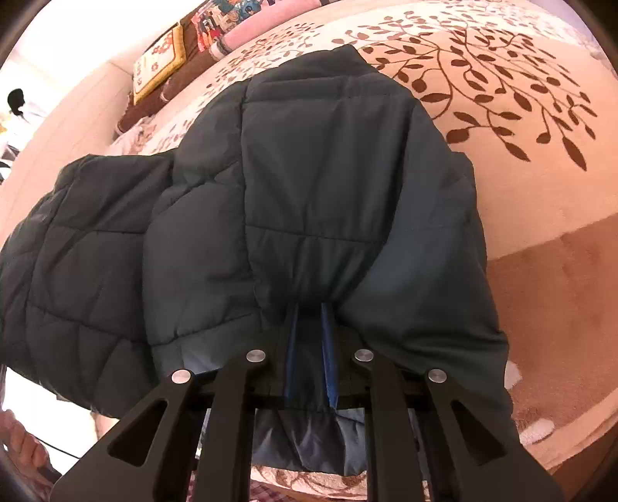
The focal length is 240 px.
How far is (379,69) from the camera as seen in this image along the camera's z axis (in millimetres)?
210

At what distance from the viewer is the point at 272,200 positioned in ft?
0.394

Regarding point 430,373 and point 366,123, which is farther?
point 366,123

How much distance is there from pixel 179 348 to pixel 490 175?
238mm

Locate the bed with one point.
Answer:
[541, 251]

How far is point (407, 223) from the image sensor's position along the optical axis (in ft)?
0.340

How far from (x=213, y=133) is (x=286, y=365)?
15.7cm

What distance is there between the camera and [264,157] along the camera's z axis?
124 millimetres

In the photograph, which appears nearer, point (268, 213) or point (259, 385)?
point (259, 385)

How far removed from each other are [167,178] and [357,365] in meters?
0.199

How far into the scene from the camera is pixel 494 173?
123 millimetres

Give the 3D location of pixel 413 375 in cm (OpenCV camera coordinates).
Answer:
(3.7, 4.2, 6.8)

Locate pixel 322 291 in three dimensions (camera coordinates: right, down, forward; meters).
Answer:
(0.008, 0.019, 0.115)

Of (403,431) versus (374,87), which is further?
(374,87)

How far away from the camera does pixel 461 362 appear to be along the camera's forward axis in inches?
3.22

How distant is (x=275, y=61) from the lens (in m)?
0.348

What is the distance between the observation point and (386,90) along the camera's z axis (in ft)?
0.379
